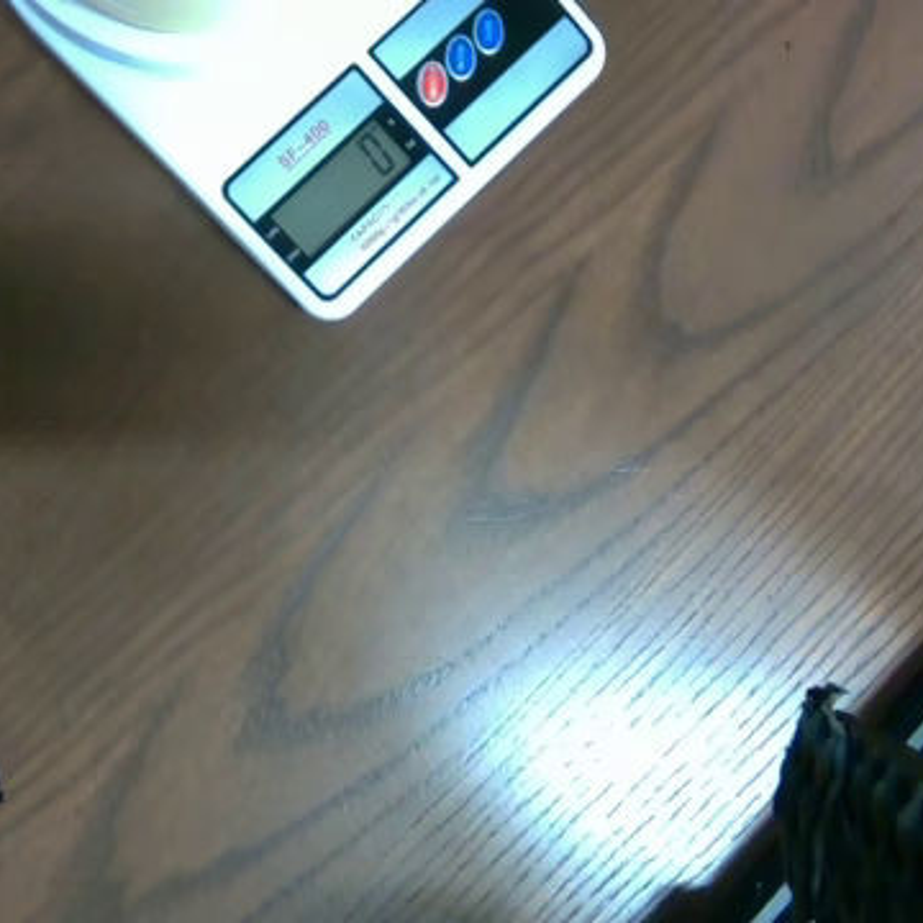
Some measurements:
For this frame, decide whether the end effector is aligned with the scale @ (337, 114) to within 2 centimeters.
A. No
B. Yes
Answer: A
